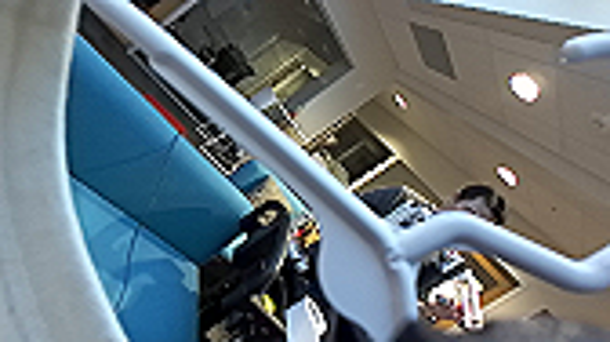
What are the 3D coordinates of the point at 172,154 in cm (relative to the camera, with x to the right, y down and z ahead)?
(-44.7, -8.9, 113.5)

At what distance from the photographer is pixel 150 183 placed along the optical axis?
3.741 feet

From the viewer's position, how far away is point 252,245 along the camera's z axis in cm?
107.8

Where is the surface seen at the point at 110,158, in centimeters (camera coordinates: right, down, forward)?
(-62.8, -7.2, 107.3)

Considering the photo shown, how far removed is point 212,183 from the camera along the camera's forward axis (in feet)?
4.028

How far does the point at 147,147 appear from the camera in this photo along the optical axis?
1.096 metres

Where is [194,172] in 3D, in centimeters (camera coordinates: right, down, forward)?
(-38.6, -2.6, 118.2)

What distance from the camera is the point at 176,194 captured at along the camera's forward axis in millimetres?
1180

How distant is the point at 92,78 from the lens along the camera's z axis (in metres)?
0.982

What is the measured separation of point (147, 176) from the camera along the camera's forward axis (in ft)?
3.698

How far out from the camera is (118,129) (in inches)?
41.30

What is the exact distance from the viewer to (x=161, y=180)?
114.8 cm
